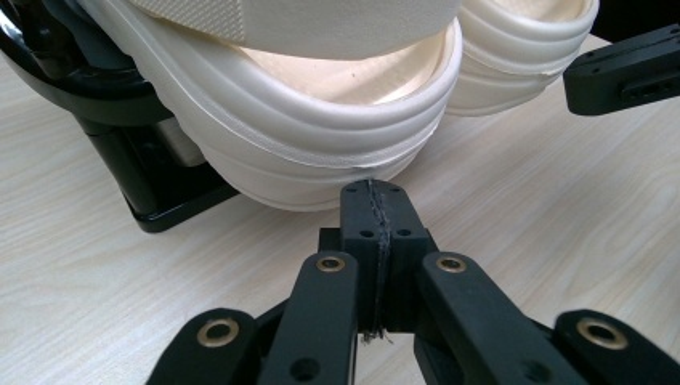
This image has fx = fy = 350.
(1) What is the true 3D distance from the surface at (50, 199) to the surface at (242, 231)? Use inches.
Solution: That's roughly 5.2 inches.
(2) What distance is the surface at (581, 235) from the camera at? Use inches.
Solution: It's roughly 9.1 inches from the lens.
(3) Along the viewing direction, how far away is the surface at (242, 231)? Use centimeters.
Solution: Approximately 22.0 centimeters.
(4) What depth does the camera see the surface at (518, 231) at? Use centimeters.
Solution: Looks like 23.0 centimeters.
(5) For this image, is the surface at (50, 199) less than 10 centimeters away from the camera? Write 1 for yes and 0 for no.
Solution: 0
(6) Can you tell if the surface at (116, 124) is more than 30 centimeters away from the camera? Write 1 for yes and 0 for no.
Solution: 0
